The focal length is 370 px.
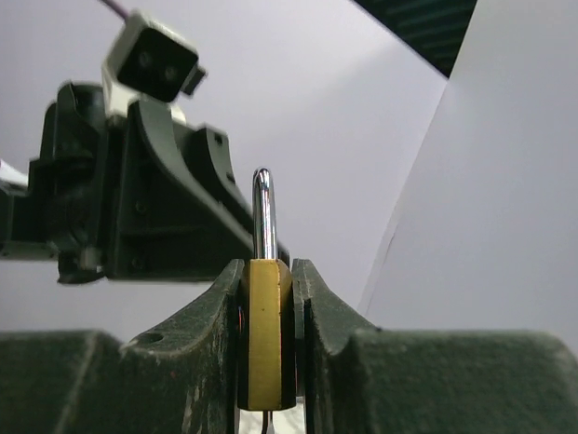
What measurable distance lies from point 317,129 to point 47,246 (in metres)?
0.64

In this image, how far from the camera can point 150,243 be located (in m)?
0.18

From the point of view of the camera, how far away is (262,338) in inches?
3.90

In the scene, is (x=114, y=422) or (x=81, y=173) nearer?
(x=114, y=422)

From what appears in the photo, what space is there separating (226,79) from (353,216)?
0.44 metres

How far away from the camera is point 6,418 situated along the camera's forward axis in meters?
0.03

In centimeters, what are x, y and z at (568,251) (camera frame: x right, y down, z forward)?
(48.0, 6.0, 62.3)

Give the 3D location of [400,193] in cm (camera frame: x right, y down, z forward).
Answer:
(29.5, -6.3, 97.1)

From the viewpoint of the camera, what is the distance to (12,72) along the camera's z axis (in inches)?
22.14

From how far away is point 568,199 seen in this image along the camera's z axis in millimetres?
650

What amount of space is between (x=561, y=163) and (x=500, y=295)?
27.1 centimetres

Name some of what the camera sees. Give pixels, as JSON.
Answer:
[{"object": "padlock", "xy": [264, 339]}]

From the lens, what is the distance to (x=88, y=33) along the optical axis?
59.5cm

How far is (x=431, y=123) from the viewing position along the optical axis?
3.182 feet

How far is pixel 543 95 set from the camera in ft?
2.42

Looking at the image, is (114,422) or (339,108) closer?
(114,422)

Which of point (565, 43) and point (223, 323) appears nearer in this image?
point (223, 323)

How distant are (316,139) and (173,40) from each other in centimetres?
62.2
